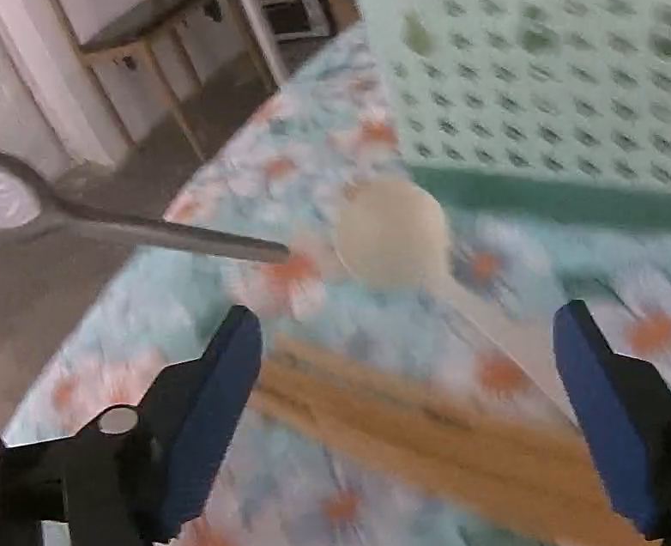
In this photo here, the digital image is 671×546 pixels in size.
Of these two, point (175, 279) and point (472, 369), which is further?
point (175, 279)

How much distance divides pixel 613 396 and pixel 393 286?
18.1 cm

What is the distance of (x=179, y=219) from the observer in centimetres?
34.5

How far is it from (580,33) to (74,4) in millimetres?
1569

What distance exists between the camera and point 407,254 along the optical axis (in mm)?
256

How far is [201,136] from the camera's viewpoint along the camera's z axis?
1493mm

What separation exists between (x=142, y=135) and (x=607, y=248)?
5.402 feet

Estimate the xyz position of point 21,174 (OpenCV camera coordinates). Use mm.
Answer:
(-144, -37, 206)

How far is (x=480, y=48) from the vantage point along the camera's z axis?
208 mm

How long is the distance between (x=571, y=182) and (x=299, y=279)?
5.80 inches

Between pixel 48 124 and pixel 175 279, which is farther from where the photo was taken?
pixel 48 124

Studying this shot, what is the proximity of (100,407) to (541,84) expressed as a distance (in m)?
0.272

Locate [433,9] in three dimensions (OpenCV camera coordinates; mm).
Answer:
(41, -114, 206)

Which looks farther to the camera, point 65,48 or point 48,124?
point 48,124

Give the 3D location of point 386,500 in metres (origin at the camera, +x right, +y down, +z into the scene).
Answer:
(0.016, 0.086, 0.185)

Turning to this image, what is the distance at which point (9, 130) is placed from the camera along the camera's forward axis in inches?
57.61

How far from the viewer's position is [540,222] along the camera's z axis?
0.243m

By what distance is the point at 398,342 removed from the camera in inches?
9.18

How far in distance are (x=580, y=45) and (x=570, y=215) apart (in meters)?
0.086

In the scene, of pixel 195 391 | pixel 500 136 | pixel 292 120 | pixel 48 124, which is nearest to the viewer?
pixel 195 391

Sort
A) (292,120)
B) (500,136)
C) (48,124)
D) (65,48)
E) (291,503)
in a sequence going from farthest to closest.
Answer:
1. (48,124)
2. (65,48)
3. (292,120)
4. (500,136)
5. (291,503)

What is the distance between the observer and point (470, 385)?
0.203 metres

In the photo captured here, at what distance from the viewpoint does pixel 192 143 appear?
1.354 m
